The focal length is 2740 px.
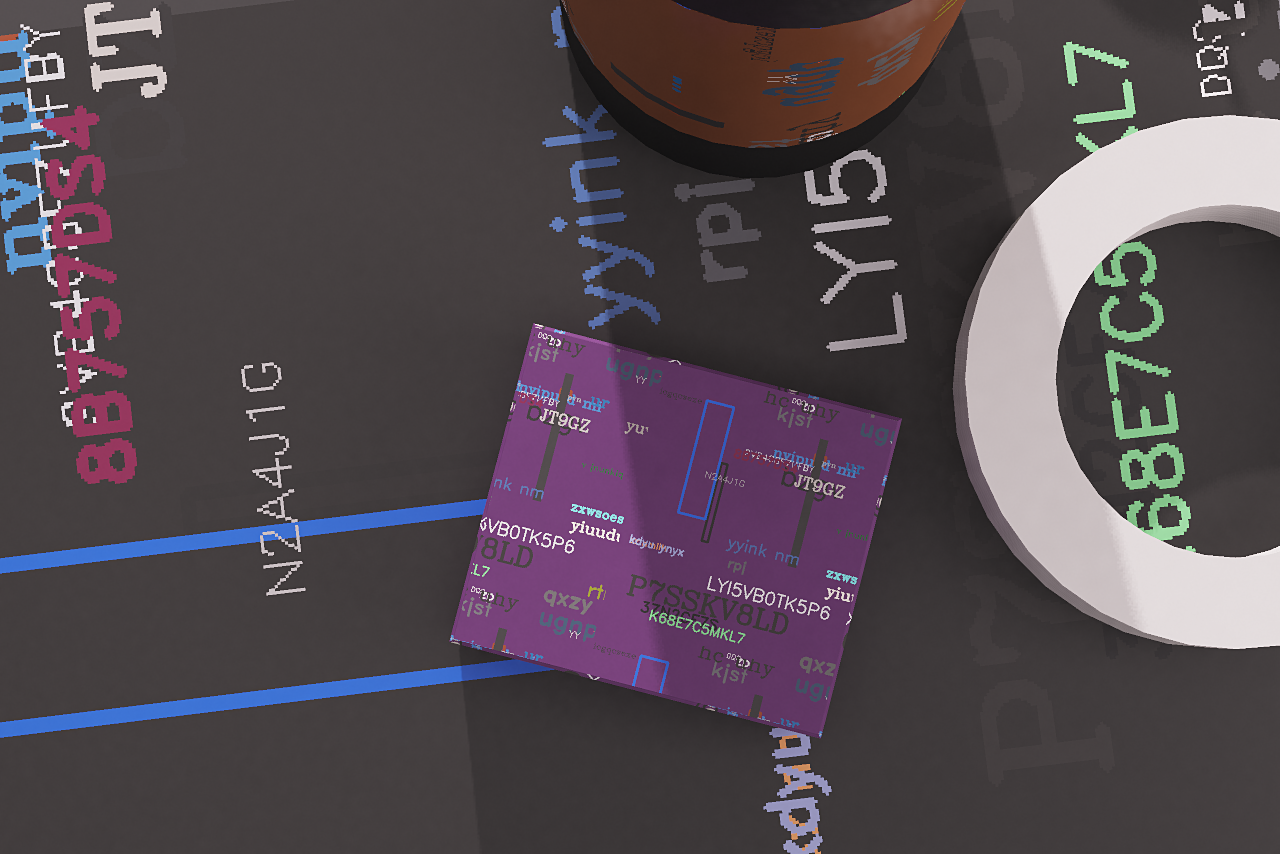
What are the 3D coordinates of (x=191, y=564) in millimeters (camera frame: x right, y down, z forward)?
(-100, 31, 609)

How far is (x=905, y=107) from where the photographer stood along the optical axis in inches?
24.25

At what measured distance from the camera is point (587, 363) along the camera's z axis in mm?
584

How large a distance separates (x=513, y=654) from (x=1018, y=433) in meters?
0.118

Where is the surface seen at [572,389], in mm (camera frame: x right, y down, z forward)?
(-14, -8, 583)

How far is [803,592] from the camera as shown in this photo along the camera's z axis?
1.903 feet

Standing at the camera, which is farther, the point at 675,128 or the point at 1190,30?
the point at 1190,30

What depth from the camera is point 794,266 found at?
613 millimetres

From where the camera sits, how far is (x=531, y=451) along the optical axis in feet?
1.911

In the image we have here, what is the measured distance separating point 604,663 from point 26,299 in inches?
6.12

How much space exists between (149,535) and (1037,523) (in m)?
0.195

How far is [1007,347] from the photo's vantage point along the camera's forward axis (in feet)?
1.929

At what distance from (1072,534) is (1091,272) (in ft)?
0.185

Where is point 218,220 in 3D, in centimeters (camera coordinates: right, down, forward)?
(-9.4, -4.6, 61.5)

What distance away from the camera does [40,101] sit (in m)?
0.617

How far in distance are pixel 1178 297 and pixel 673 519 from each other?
0.417 ft

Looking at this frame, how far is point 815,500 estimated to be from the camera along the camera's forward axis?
58.2cm

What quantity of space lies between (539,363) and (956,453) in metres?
0.098

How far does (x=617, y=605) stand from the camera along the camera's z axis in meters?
0.580
